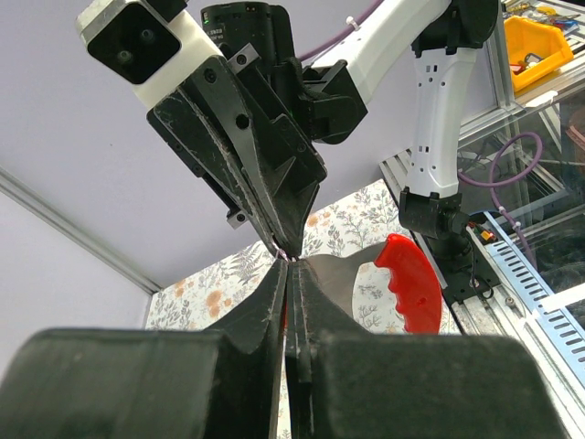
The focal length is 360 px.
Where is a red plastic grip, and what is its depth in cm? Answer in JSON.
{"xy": [415, 285], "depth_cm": 20.3}
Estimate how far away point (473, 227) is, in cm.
61.8
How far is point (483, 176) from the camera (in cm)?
68.6
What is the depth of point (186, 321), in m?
0.850
